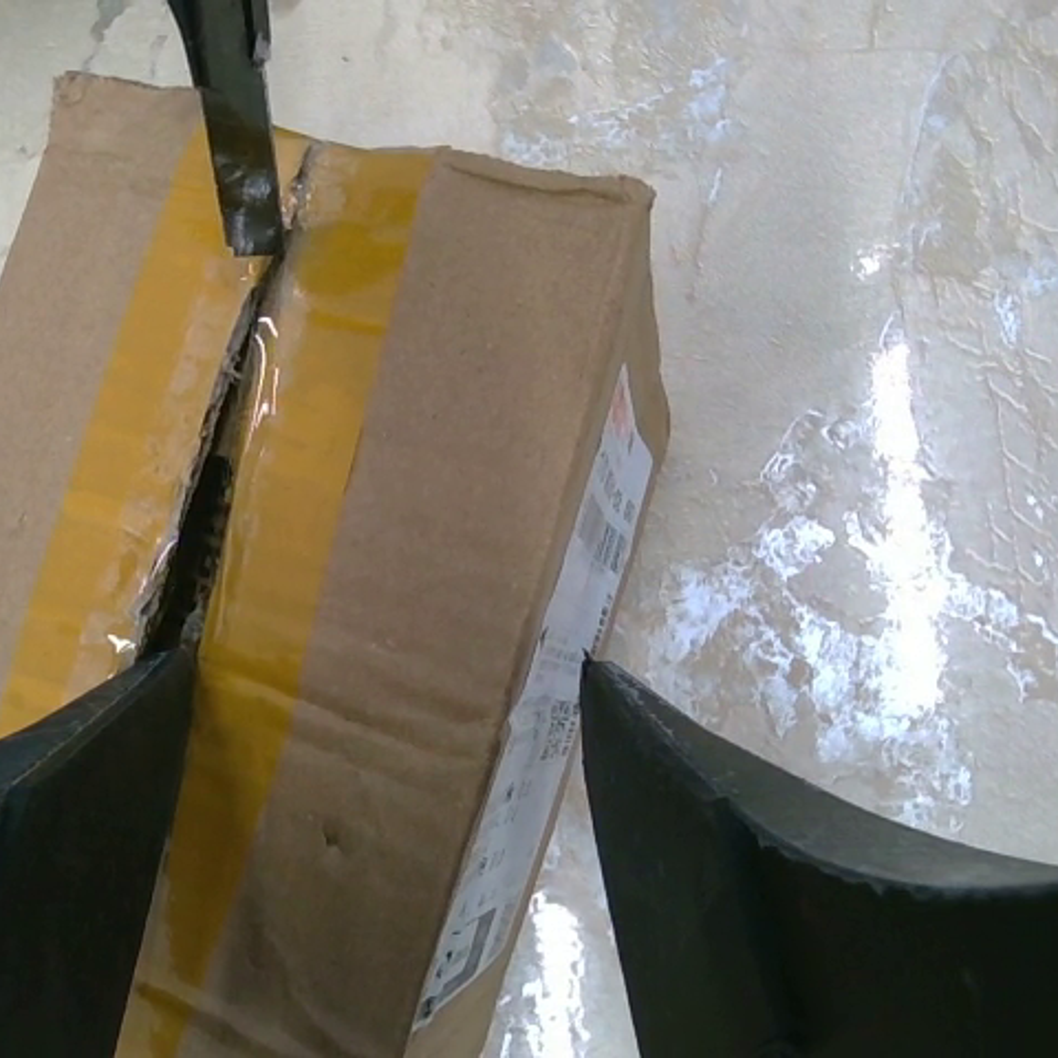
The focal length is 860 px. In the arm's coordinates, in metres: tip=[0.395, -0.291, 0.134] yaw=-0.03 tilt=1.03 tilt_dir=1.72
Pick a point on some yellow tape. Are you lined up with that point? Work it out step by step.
Yellow tape: pixel (336, 292)
Where the gripper would land, going straight down: (383, 677)
Offset right in the picture ≈ -0.002 m
Offset up in the picture ≈ 0.062 m
Picture right, in the arm's axes = (cos(yaw), sin(yaw)) = (cos(-0.03), sin(-0.03)) = (1.000, -0.030)
Picture up, in the arm's axes = (-sin(yaw), cos(yaw)) = (0.030, 1.000)
Move = offset right × picture right + offset up × picture up = -0.002 × (1.000, -0.030) + 0.062 × (0.030, 1.000) = (0.000, 0.062) m
Target = tip + move = (0.395, -0.291) + (0.000, 0.062) = (0.395, -0.229) m
Distance to move = √(0.000² + 0.062²) = 0.062 m
Lined up (within 0.02 m)? 0.062 ≥ 0.02, so no
